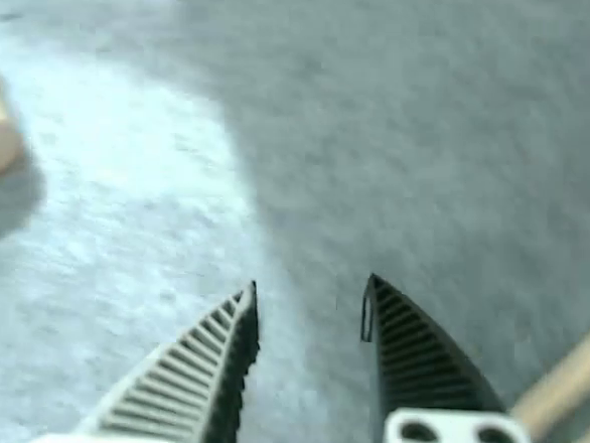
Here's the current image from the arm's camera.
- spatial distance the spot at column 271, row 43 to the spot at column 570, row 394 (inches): 8.9
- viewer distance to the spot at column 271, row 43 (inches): 10.1
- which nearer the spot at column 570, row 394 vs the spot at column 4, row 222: spot at column 570, row 394
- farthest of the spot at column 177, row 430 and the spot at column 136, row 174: spot at column 136, row 174
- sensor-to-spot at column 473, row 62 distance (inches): 9.5
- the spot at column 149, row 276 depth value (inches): 8.8
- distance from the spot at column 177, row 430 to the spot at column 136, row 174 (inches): 7.2
